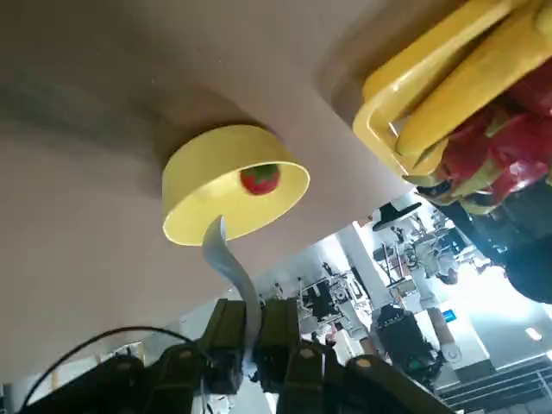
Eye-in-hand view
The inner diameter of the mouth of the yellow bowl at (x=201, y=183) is 11.1 cm.
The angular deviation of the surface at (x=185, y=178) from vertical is 14 deg.
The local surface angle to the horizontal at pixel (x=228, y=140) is 74 deg.
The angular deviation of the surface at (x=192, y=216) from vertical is 25 deg.
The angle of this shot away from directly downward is 69 deg.
